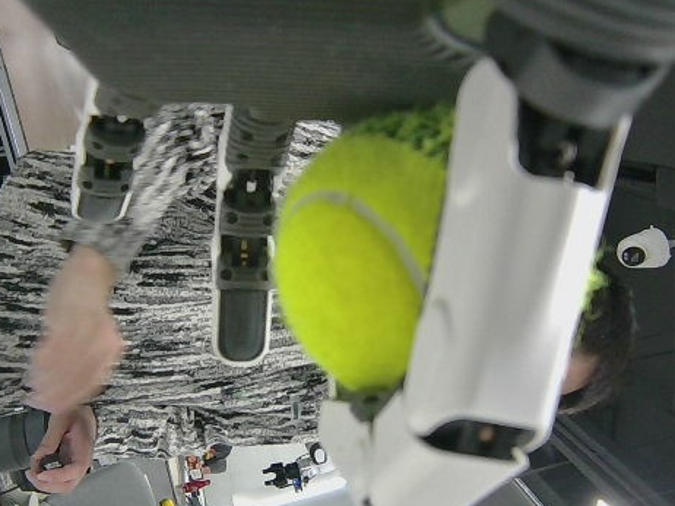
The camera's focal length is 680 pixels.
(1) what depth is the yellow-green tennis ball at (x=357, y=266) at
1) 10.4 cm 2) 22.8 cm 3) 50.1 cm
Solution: 1) 10.4 cm
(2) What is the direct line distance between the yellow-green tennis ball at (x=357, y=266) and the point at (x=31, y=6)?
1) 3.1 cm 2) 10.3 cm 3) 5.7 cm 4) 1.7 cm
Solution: 3) 5.7 cm
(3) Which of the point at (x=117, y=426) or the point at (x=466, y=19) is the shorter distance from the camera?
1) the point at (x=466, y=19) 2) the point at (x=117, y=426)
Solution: 1) the point at (x=466, y=19)
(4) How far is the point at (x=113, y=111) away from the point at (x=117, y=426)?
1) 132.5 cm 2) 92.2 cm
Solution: 2) 92.2 cm
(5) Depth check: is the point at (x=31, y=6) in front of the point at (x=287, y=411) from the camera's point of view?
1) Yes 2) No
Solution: 1) Yes
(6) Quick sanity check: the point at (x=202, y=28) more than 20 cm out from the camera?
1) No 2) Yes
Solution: 1) No
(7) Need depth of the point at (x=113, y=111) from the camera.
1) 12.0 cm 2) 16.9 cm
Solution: 2) 16.9 cm
